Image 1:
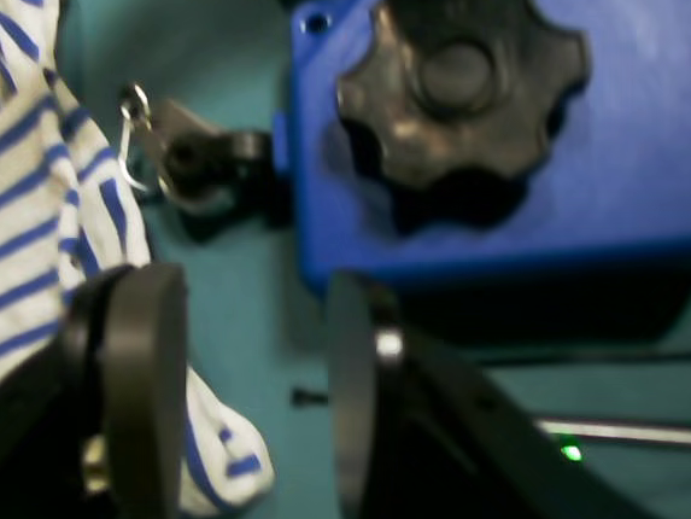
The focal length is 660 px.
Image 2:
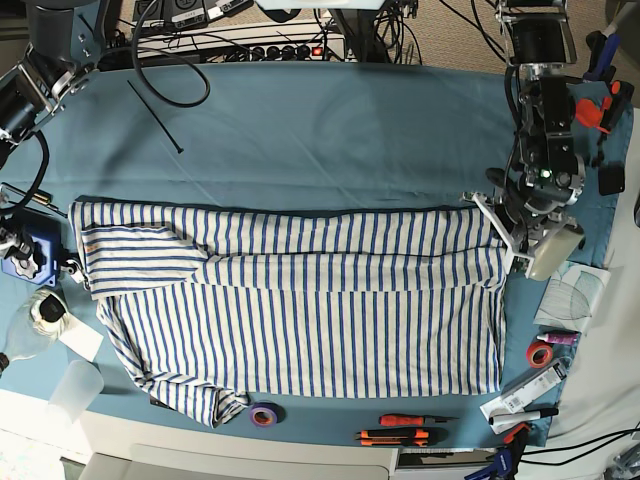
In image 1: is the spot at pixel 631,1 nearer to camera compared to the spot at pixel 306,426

yes

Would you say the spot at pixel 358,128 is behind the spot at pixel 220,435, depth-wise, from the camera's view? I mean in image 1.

no

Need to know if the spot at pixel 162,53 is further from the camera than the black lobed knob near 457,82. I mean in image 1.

yes

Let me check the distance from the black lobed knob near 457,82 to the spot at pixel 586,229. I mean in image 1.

5.1 cm

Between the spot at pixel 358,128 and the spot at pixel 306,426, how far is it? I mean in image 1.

10.3 cm

